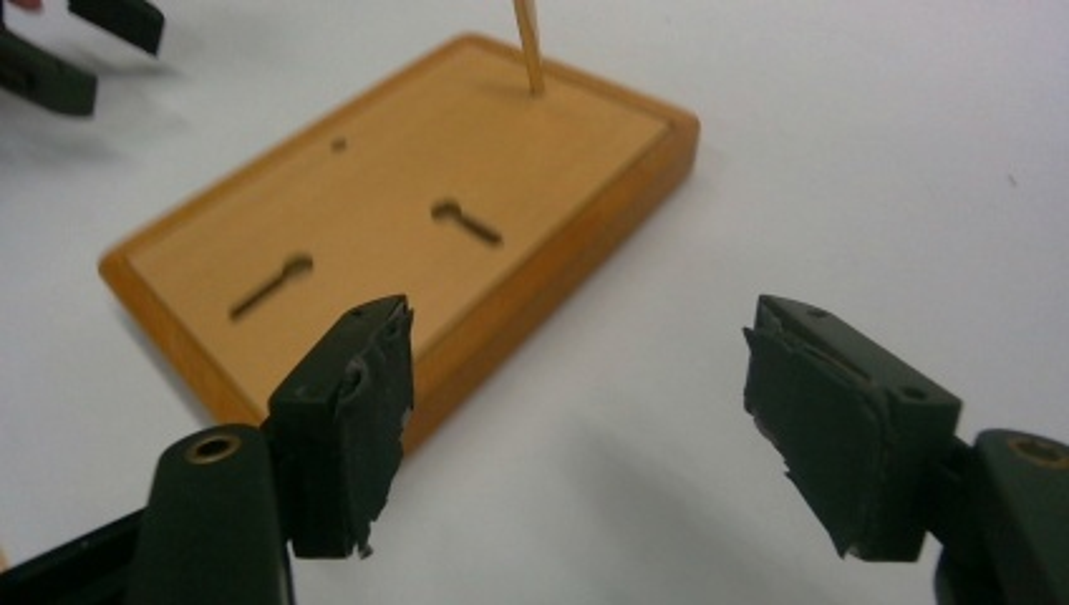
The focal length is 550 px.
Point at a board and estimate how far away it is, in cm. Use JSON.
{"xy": [402, 215], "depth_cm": 17.1}
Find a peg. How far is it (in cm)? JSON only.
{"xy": [528, 49], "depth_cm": 19.7}
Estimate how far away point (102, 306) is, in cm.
19.2
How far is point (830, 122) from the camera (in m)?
0.214
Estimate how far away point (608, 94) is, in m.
0.201
